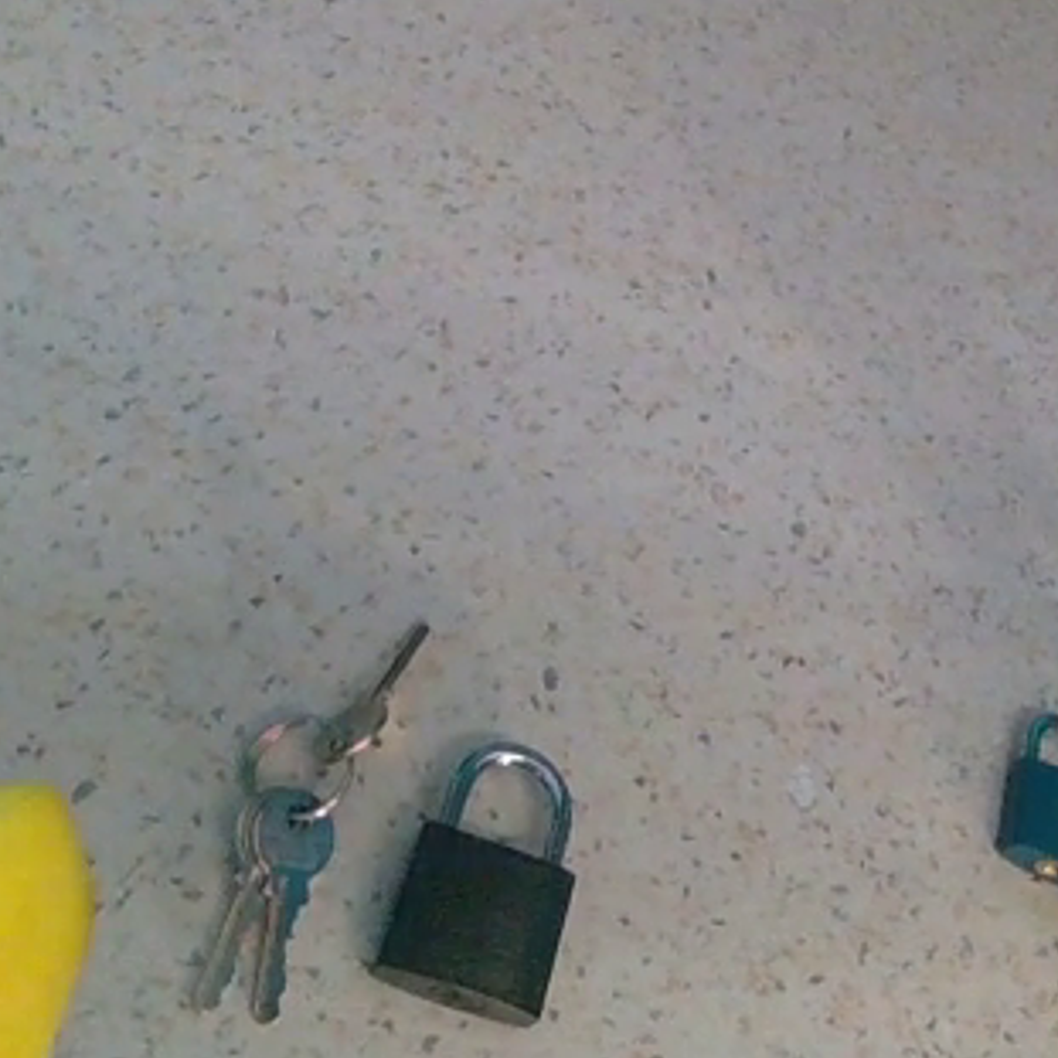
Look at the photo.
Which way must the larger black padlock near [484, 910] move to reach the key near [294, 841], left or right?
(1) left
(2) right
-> (1)
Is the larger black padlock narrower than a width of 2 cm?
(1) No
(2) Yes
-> (1)
